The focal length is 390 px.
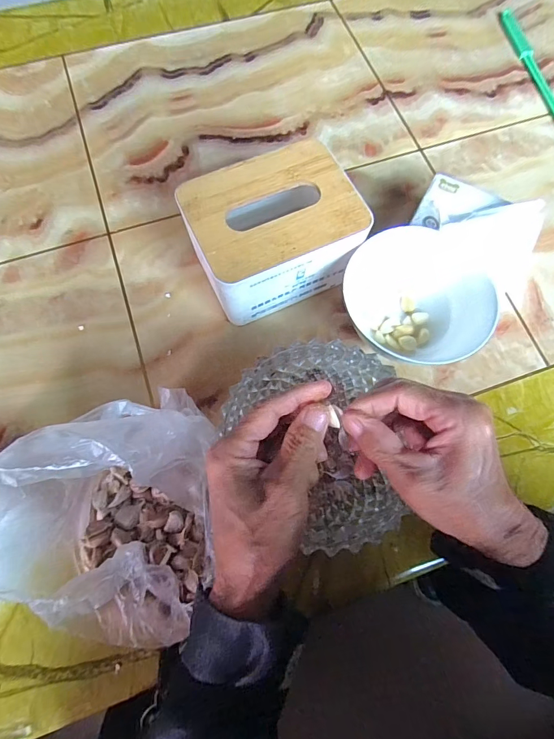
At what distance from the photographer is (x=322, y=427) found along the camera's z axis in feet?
0.852

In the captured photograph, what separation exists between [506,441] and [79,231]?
0.519 metres

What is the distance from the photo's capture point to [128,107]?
1.703 ft

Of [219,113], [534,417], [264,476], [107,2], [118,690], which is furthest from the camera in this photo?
[107,2]

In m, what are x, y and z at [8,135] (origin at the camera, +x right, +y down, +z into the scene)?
(-0.349, -0.304, 0.502)

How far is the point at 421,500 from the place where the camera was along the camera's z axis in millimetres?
240

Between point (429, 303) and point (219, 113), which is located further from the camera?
point (219, 113)

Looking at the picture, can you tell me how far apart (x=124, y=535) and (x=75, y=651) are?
103 mm

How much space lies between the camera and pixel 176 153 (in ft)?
1.622

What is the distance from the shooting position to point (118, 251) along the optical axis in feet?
1.461

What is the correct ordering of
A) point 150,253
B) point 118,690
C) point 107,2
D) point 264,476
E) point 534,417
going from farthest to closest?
1. point 107,2
2. point 150,253
3. point 534,417
4. point 118,690
5. point 264,476

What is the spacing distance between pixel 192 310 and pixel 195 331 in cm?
2.4

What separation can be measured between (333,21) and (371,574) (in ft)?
2.441

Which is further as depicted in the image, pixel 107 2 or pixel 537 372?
pixel 107 2

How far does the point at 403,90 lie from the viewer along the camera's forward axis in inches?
21.22

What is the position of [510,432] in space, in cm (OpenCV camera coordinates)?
(23.5, 6.3, 38.9)

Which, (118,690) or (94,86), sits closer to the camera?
(118,690)

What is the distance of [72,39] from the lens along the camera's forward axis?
1.845 ft

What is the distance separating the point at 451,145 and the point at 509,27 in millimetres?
262

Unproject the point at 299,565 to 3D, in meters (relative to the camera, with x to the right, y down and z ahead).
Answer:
(0.020, 0.174, 0.343)

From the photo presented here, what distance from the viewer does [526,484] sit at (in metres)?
0.373

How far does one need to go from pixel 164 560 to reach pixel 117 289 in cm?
28.2

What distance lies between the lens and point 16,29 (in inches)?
22.37
